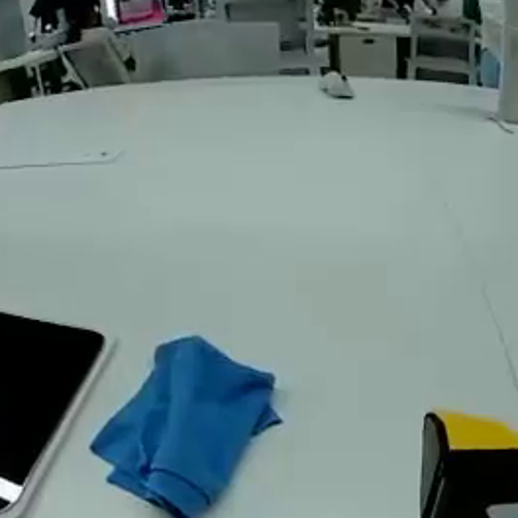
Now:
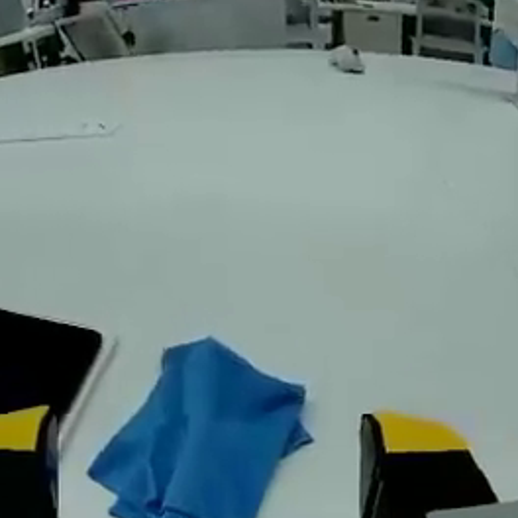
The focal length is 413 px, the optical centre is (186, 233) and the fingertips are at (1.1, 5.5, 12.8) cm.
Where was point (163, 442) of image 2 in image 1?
[152, 423]
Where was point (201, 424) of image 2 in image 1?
[183, 407]
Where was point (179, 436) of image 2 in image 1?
[165, 417]
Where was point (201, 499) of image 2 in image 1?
[182, 467]
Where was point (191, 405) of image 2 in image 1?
[176, 391]
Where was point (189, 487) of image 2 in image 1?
[172, 458]
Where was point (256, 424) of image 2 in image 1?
[229, 407]
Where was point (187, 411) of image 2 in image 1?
[173, 396]
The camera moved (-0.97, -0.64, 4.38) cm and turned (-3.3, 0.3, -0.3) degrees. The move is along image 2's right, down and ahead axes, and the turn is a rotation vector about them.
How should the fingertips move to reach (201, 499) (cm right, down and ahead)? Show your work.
Same point in image 1: (182, 467)
Lens distortion: too large to triangulate
Estimated depth ≈ 14.4 cm
Right of the camera ≈ 0.6 cm
Down from the camera ≈ 10.9 cm
Offset = (right, down, depth) - fingertips = (0.6, 10.9, 14.4) - (1.1, 5.5, 12.8) = (-0.5, 5.4, 1.6) cm
Would closing now pinch that exact spot? no
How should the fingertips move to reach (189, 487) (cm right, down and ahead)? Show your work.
Same point in image 1: (172, 458)
Lens distortion: too large to triangulate
Estimated depth ≈ 14.8 cm
Right of the camera ≈ 0.1 cm
Down from the camera ≈ 10.6 cm
Offset = (right, down, depth) - fingertips = (0.1, 10.6, 14.8) - (1.1, 5.5, 12.8) = (-1.0, 5.1, 2.0) cm
Would closing now pinch that exact spot? no
